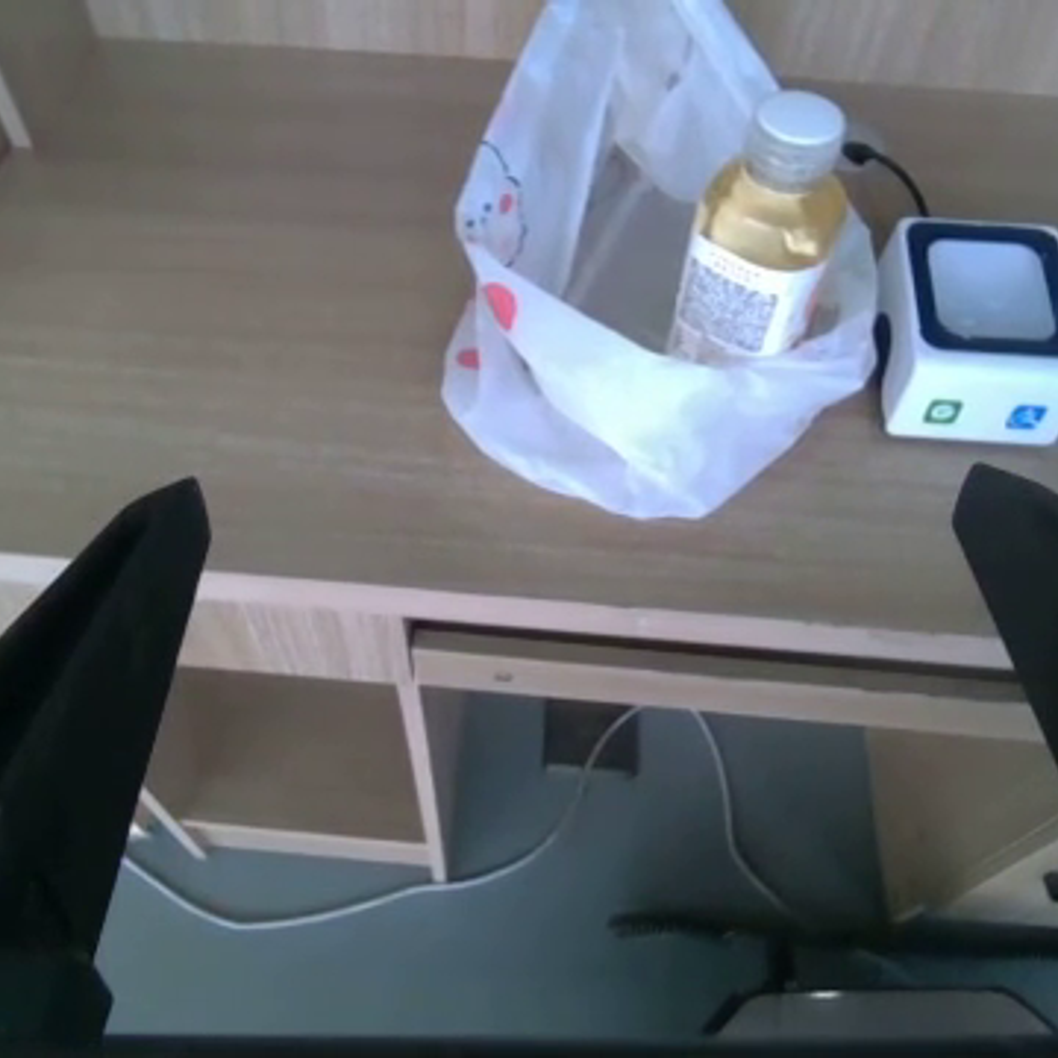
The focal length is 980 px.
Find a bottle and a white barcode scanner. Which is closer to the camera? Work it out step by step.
Bottle: pixel (771, 210), depth ≈ 41.8 cm
White barcode scanner: pixel (980, 339), depth ≈ 49.7 cm
Depths: 41.8 < 49.7
Closer to the camera: bottle
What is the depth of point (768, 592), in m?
0.477
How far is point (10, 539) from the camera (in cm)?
48.4
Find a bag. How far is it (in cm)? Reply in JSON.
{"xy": [642, 430], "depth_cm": 45.3}
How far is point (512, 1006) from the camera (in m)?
1.003
